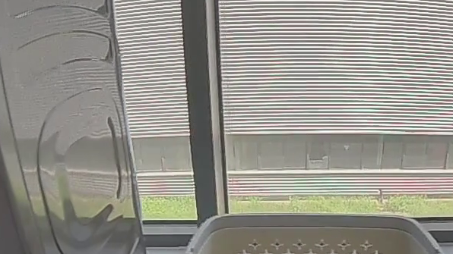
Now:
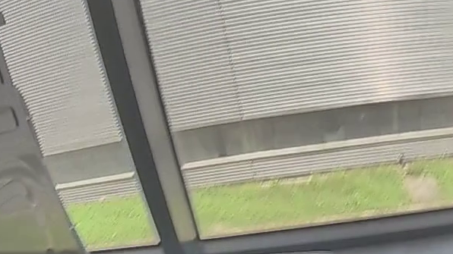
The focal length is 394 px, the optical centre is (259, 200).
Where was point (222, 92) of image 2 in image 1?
[278, 80]
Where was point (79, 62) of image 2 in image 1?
[146, 26]
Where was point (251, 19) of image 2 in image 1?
[318, 16]
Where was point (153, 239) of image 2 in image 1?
[181, 215]
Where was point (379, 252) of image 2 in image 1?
hidden
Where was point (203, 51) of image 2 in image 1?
[268, 37]
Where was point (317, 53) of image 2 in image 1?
[370, 58]
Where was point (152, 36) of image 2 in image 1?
[222, 15]
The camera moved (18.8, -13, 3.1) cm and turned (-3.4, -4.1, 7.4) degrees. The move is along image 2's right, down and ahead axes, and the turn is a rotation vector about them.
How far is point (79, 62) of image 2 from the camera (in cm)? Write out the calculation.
Same point in image 1: (146, 26)
Lens distortion: too large to triangulate
Depth ≈ 99.8 cm
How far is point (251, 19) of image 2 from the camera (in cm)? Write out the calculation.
Same point in image 1: (318, 16)
Lens distortion: too large to triangulate
Depth ≈ 97.2 cm
